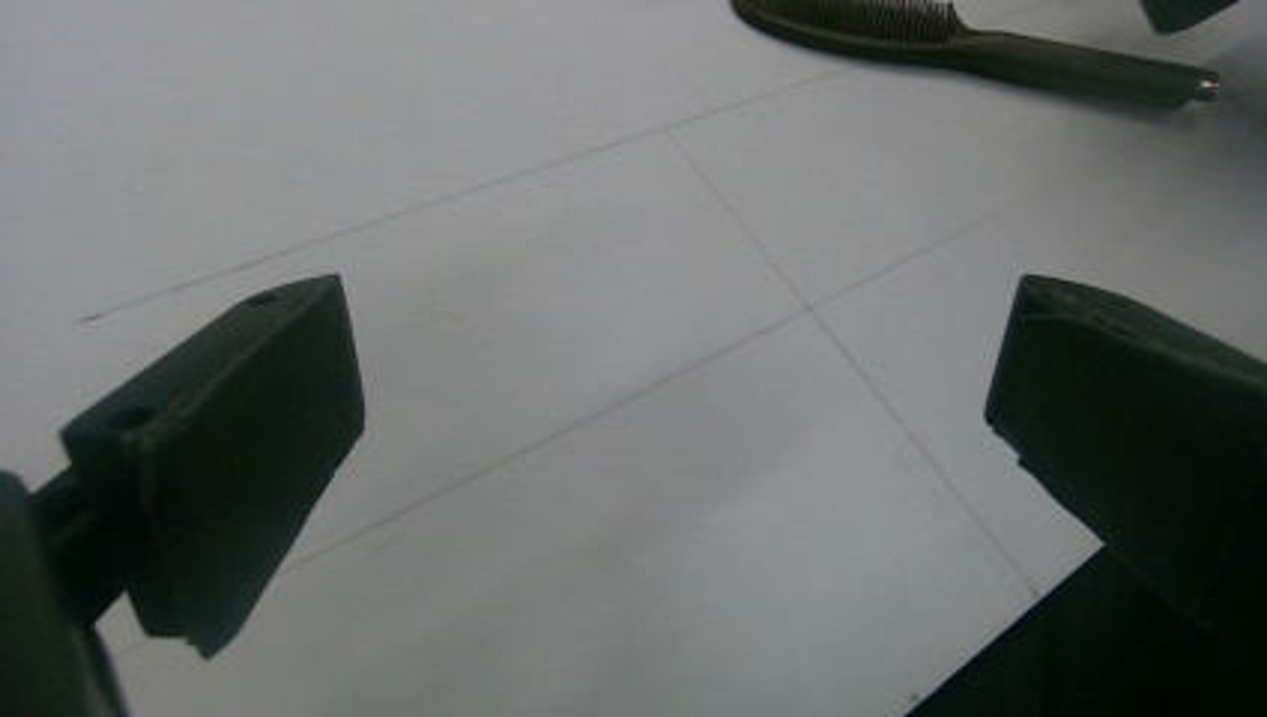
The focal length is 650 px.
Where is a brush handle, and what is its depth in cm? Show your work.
Location: (1023, 61)
Edges: (953, 48), (1212, 95)
Size in the image = sqrt((1212 - 953)^2 + (95 - 48)^2) = 263 px
Real size ≈ 12.3 cm
Depth = focal length * real size / size in the image = 650 * 12.3 / 263 = 30.4 cm
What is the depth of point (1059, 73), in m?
0.293
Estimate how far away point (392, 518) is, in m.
0.168
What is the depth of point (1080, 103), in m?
0.298
